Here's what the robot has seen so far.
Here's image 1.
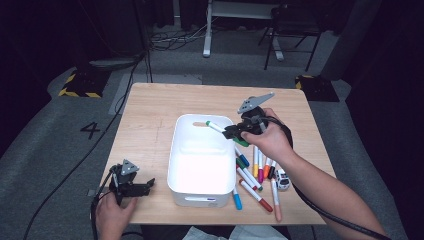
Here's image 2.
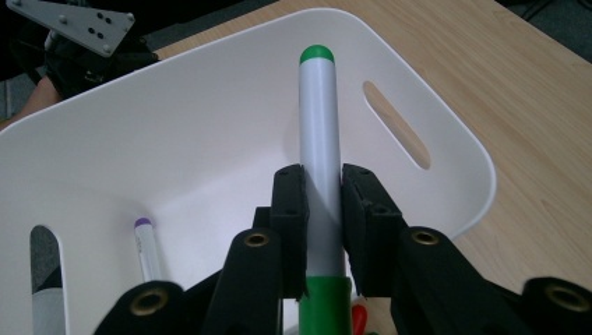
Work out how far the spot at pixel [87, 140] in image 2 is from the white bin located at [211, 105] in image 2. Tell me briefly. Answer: 92 mm or so.
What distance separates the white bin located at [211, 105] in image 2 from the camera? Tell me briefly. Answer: The camera is 248 mm from the white bin located at [211, 105] in image 2.
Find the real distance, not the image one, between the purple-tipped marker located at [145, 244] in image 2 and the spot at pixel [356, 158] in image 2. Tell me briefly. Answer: roughly 213 mm
